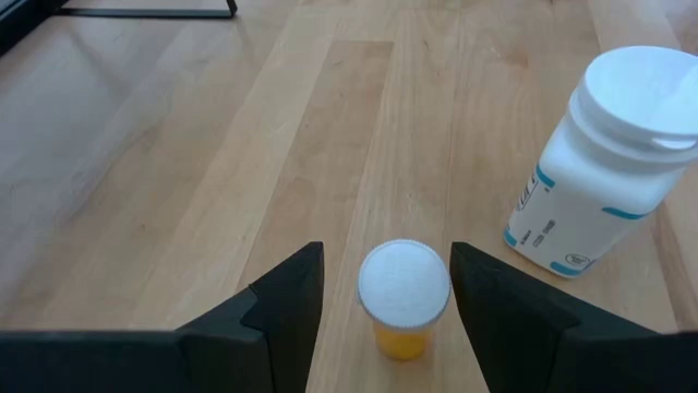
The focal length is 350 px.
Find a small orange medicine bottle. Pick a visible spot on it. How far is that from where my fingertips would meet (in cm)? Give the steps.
Where the fingertips would meet: at (384, 261), depth ~ 11.0 cm
Small orange medicine bottle: at (402, 311), depth ~ 10.1 cm
Ahead = object depth - fingertip depth = 10.1 - 11.0 = -0.9 cm
Right of the fingertips ~ 0.5 cm
Down from the fingertips ~ 1.3 cm
Distance = sqrt(ahead**2 + right**2 + down**2) = sqrt((-0.9)**2 + 0.5**2 + 1.3**2) = 1.7 cm
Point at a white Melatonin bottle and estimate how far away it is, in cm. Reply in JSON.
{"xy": [600, 164], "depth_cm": 10.9}
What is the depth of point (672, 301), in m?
0.14
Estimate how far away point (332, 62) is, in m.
0.26
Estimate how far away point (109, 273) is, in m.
0.18
